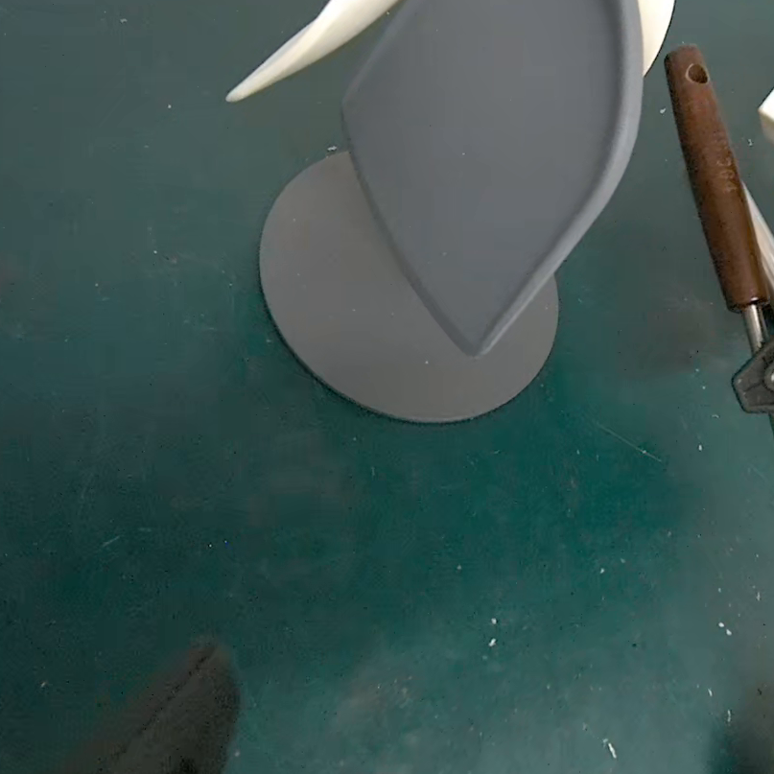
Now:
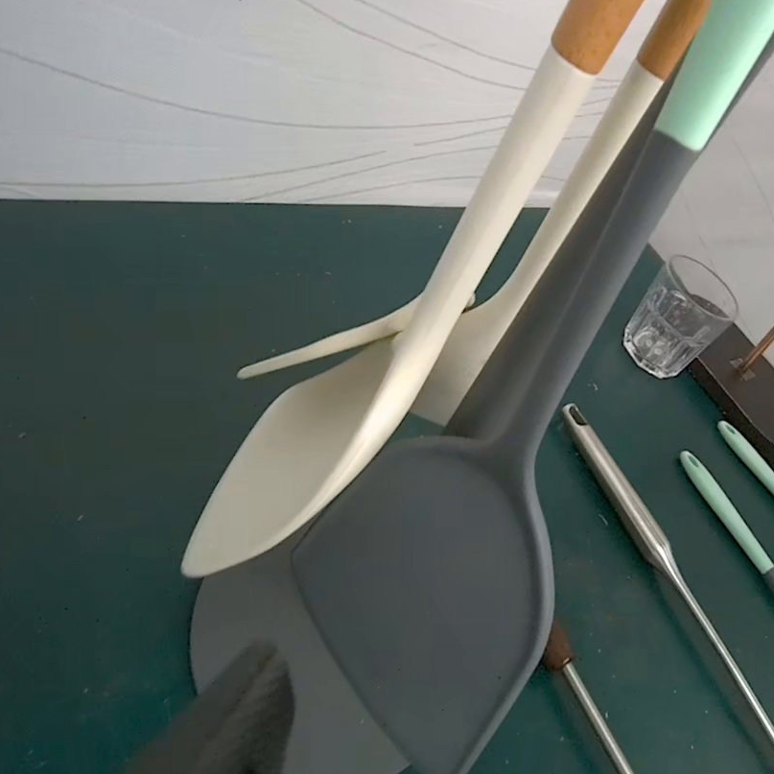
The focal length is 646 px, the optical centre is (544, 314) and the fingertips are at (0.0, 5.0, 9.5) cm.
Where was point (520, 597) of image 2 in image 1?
[594, 118]
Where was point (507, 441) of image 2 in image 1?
out of view
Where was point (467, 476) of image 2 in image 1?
out of view
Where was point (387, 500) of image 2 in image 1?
[445, 5]
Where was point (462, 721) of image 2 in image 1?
[505, 268]
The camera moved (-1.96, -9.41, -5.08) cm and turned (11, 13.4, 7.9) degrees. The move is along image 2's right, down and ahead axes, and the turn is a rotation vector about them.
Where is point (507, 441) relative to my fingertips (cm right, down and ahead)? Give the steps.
Same point in image 1: out of view, so can't triangulate
Depth ≈ 19.6 cm
Right of the camera ≈ -1.1 cm
Down from the camera ≈ 3.6 cm
From the fingertips = (right, down, depth) - fingertips = (-1.1, 3.6, 19.6) - (0.0, 5.0, 9.5) = (-1.1, -1.4, 10.1) cm
Between the fingers? no
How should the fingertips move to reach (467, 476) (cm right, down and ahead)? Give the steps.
Same point in image 1: out of view, so can't triangulate
Depth ≈ 20.8 cm
Right of the camera ≈ -2.5 cm
Down from the camera ≈ 4.9 cm
From the fingertips = (right, down, depth) - fingertips = (-2.5, 4.9, 20.8) - (0.0, 5.0, 9.5) = (-2.5, -0.1, 11.3) cm
Between the fingers? no
